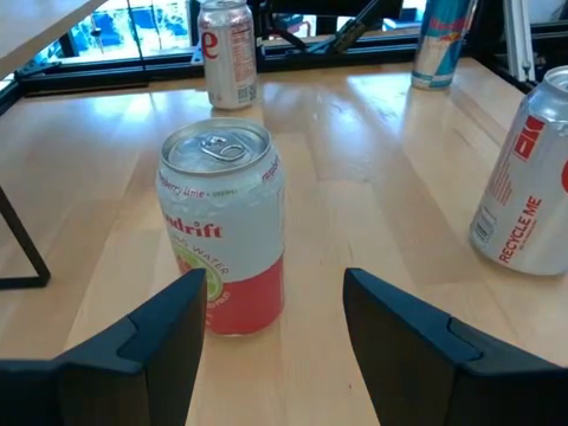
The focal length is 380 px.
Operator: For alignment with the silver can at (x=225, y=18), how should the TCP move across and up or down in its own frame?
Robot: left: 26 mm and up: 120 mm
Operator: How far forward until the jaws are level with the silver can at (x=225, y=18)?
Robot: 385 mm
